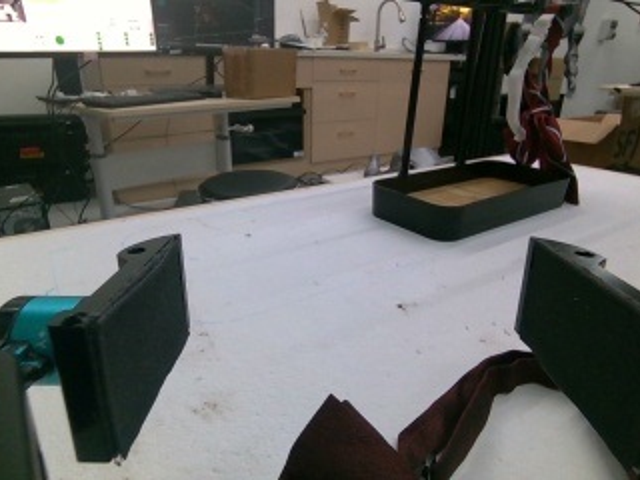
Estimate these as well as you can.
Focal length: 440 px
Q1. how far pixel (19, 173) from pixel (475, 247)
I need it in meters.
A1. 2.53 m

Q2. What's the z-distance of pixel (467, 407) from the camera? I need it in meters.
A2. 0.17 m

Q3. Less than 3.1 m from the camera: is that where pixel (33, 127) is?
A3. Yes

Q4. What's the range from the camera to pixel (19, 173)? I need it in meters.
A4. 2.20 m

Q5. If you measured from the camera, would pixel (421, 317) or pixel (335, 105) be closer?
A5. Pixel (421, 317)

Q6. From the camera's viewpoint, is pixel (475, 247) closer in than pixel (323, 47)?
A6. Yes

